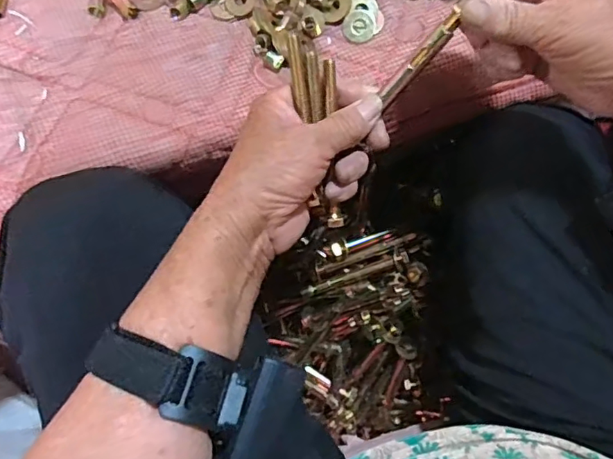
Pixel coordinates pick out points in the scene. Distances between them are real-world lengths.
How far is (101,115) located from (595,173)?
1.218 ft

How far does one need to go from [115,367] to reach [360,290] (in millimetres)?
299

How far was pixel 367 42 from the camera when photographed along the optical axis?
0.396 meters

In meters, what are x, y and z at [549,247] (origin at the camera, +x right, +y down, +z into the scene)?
(0.174, 0.013, 0.369)

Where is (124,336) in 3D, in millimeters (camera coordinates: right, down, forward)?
(-91, 53, 268)

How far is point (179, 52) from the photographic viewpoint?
39.1 cm

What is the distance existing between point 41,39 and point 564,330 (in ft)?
1.432

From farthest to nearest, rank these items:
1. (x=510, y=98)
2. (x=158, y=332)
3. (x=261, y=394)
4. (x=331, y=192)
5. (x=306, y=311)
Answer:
(x=306, y=311) > (x=510, y=98) > (x=331, y=192) > (x=261, y=394) > (x=158, y=332)

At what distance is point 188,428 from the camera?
26.4 cm

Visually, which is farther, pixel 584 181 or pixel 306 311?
pixel 306 311

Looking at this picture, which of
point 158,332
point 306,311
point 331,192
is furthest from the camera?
point 306,311

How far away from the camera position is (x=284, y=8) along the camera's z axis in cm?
39.2

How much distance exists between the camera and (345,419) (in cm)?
59.0

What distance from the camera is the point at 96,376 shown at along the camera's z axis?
265 mm

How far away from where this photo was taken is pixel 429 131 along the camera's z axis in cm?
42.9

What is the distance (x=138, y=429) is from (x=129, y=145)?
0.197 metres

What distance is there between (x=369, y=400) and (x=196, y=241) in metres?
0.376

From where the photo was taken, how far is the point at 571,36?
277mm

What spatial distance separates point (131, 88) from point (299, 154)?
16.3cm

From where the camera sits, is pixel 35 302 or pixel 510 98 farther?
pixel 510 98

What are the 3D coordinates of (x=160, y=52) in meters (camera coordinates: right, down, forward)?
(-0.107, -0.131, 0.390)

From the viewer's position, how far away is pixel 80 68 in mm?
392
